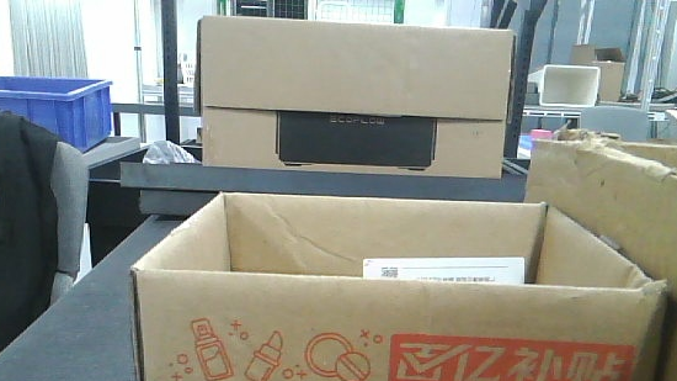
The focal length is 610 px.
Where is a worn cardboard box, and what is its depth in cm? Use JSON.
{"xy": [347, 98], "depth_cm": 90.9}
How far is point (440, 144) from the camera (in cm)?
94.0
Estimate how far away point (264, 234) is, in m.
0.38
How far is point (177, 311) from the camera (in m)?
0.23
